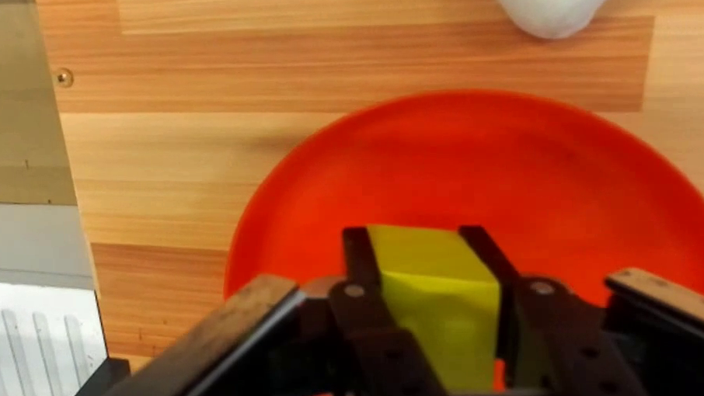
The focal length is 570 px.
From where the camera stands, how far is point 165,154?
0.233m

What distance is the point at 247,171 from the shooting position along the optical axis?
0.229 m

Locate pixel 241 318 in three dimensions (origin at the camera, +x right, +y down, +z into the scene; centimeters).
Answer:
(-2.2, 2.4, 11.3)

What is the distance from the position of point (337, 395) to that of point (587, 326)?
5.2 cm

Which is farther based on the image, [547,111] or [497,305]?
[547,111]

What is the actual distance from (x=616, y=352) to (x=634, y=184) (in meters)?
0.112

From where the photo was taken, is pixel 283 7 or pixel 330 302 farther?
pixel 283 7

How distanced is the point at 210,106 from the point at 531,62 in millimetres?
119

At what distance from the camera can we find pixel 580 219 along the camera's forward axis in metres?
0.208

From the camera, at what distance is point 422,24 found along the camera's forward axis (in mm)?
199

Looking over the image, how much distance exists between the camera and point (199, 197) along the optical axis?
23.7 centimetres

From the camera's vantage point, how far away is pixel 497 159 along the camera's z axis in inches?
8.13

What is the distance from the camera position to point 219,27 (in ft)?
0.694

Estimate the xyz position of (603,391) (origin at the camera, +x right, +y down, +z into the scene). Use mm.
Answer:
(39, 30, 91)

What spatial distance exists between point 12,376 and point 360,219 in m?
0.215

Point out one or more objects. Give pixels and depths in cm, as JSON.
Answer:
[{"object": "yellow block", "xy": [440, 311], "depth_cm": 14.2}]

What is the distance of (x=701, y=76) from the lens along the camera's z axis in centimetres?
18.9

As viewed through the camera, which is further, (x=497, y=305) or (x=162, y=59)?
(x=162, y=59)
